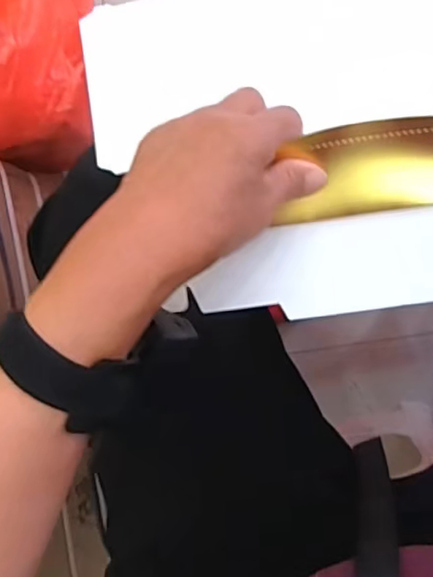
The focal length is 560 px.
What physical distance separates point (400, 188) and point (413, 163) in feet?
0.058

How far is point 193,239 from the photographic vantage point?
0.264m

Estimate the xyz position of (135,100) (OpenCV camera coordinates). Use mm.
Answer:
(-57, -136, 395)

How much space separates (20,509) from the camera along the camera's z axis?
0.272 m

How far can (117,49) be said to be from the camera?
1.261 ft

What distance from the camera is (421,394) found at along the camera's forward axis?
78.7cm

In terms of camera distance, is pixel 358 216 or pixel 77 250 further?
pixel 358 216

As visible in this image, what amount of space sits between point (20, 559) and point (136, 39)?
312mm

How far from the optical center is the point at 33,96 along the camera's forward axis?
636 millimetres

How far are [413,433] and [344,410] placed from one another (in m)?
0.122

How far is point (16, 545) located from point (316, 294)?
0.205 meters

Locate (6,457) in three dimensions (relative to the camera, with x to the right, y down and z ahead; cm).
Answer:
(-8.6, 6.8, 26.0)

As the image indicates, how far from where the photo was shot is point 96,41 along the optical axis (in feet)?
1.266

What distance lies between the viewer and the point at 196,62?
15.22 inches

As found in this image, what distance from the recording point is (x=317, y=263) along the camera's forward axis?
1.181ft

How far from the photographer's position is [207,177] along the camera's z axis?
269 millimetres

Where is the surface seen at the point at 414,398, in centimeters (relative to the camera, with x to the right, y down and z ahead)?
(28.4, 15.2, 78.9)

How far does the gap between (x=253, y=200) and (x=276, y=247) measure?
7.4cm

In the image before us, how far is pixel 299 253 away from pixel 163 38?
0.180 m
